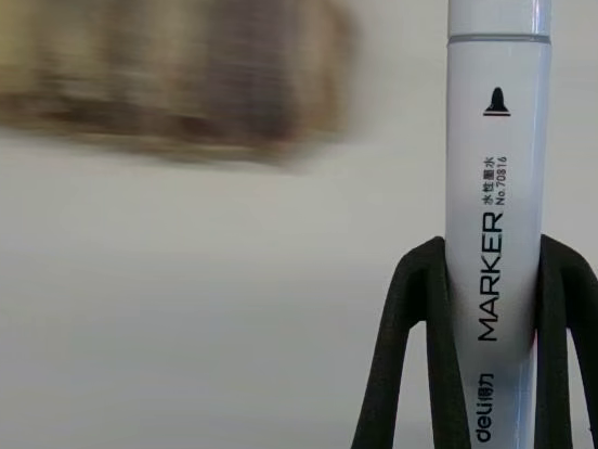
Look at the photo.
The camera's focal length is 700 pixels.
Between pixel (507, 320) and pixel (186, 220), what's the distance? Report lengths in mm. Leave out the unit.
130

Between pixel (343, 381) and pixel (195, 266), what's the distance? Report lengths in mm. Leave out the unit.
58

Between pixel (313, 344) and pixel (78, 400), what's the distance? Report lengths in mm. Leave out the unit.
76

camera to pixel (507, 320) distance pls
Report lengths in mm. Leave out the unit.
114

How far away does pixel (78, 400) sit from the point where this was shot? Report lengths in mm. Leave out the unit.
226

More than 440 mm between the camera and pixel (343, 381)? (yes/no)
no

Could you estimate how far pixel (313, 344) is from the camera? Report lengths in mm. Leave out the unit.
207

